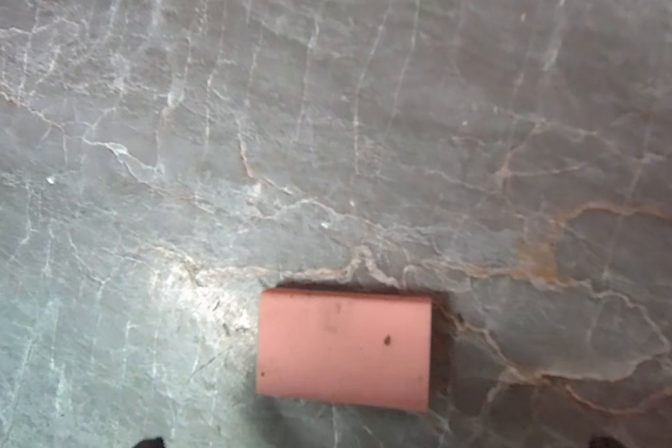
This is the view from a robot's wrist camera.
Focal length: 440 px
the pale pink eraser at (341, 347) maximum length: 4.3 cm.
